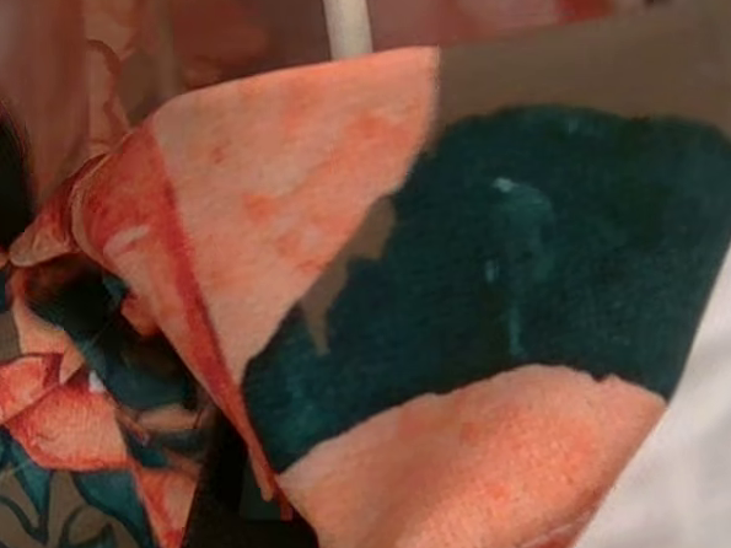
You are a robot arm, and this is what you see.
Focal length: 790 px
Compute the depth of the spot at x=32, y=363 in camera coordinates. I need it in millimeters. Write numbers in words.
Three hundred seventy-five millimetres.
Give the depth of the spot at x=123, y=519 relative to the camera. I need it in millimeters. Write numbers in words.
Three hundred forty-nine millimetres.
In this image, is the spot at x=692, y=526 over 160 millimetres away from the camera?
Yes.
How far does the spot at x=62, y=519 lie from the point of view of this shot in millimeters? Write numbers in words.
Three hundred forty-eight millimetres.
